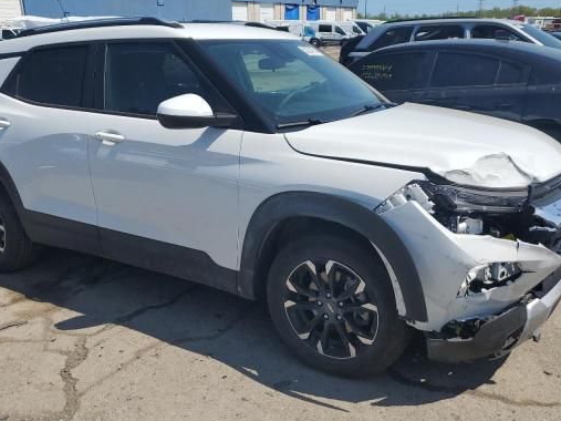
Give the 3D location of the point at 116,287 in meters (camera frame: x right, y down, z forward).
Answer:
(-1.24, 0.58, 4.37)

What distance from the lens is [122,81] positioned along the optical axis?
3721 mm

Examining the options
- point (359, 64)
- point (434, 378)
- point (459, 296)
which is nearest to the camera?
point (459, 296)

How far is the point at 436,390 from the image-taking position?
9.94 ft

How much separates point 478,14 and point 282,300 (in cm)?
7171

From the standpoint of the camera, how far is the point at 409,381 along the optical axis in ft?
10.2

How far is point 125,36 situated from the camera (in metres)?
3.70

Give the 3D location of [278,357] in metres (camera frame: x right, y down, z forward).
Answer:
(-0.01, 0.85, 3.37)

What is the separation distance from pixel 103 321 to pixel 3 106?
1807 millimetres

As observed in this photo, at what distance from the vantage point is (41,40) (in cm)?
417

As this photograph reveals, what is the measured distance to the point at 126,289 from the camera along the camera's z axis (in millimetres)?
4322

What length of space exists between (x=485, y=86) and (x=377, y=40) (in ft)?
17.3

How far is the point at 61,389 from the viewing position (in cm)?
312

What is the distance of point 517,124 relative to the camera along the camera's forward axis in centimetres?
378

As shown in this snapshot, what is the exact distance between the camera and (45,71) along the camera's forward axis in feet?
13.4

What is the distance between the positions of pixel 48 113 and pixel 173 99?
4.45 ft

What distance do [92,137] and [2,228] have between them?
136 centimetres

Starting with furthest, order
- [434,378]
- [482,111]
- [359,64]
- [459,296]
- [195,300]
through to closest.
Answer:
[359,64], [482,111], [195,300], [434,378], [459,296]

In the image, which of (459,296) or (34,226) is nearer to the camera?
(459,296)

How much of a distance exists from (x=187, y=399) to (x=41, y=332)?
50.9 inches

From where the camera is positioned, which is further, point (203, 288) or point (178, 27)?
point (203, 288)

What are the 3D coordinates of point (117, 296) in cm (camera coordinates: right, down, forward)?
(-119, 63, 422)

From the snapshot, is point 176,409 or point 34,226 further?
point 34,226
